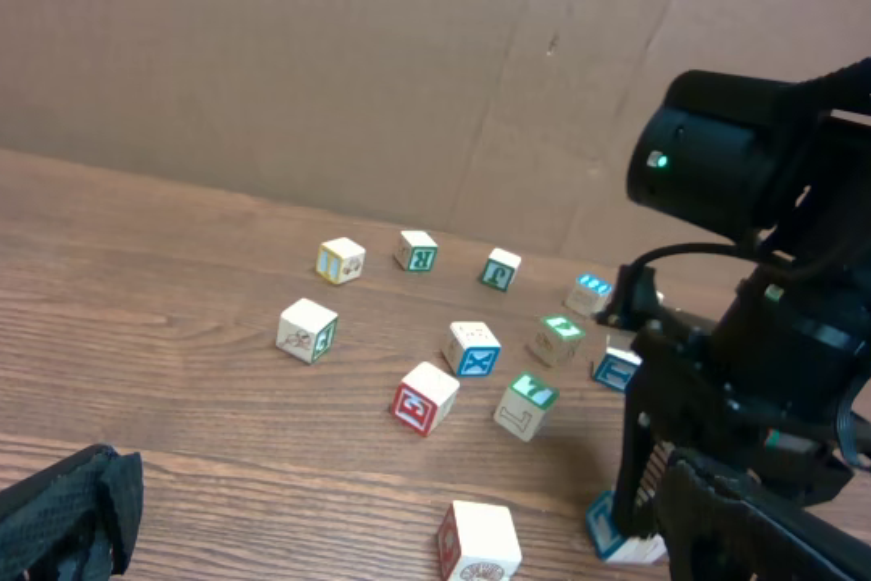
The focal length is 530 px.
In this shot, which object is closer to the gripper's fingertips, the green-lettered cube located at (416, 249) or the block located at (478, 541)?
The block

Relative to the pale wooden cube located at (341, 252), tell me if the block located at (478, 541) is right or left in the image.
Right

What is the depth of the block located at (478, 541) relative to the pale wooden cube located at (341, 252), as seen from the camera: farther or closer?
Closer

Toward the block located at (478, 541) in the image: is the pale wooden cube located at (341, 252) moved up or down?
Down

